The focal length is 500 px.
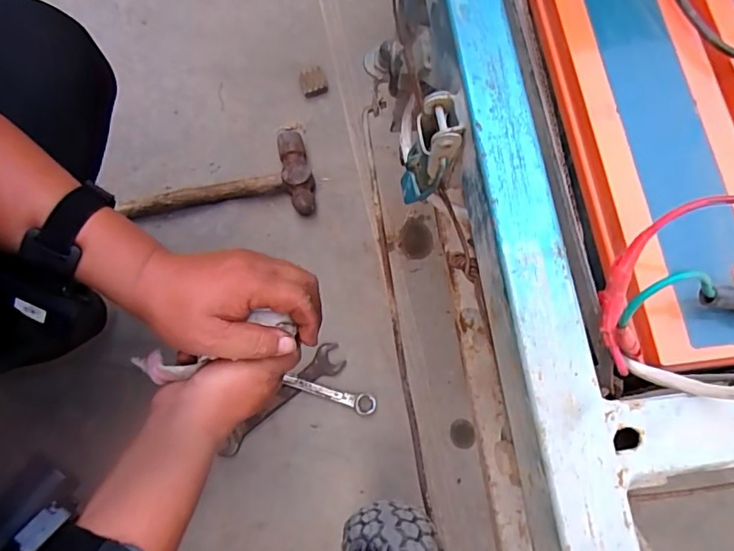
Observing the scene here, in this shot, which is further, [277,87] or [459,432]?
[277,87]

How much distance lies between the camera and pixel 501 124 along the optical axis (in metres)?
0.23

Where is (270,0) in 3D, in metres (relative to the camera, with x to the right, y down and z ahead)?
(-0.166, -0.472, 0.854)

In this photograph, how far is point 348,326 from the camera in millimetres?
688

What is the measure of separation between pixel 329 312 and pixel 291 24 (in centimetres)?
50.1

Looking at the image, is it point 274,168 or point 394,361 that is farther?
point 274,168

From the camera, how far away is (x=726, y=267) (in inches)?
9.40

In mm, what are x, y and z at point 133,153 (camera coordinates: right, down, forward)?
(-346, -180, 738)

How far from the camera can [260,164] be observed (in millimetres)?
742

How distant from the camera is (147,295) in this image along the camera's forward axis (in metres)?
0.34

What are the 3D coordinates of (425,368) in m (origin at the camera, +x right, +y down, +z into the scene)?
(0.080, 0.126, 0.674)

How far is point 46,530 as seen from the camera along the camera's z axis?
0.29m

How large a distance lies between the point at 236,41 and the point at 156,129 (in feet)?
0.68

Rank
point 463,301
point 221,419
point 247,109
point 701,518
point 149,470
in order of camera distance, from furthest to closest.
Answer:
1. point 247,109
2. point 701,518
3. point 463,301
4. point 221,419
5. point 149,470

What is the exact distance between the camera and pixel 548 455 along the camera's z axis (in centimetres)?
19.4

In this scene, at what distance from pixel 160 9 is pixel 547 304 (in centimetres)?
87.1

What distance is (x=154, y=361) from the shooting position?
0.40 meters

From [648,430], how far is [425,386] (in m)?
0.48

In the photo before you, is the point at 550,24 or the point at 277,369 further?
the point at 277,369

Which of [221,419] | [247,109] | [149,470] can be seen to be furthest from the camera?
[247,109]

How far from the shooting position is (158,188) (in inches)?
28.86

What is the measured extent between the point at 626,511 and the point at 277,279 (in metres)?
0.26

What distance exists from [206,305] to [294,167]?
408mm
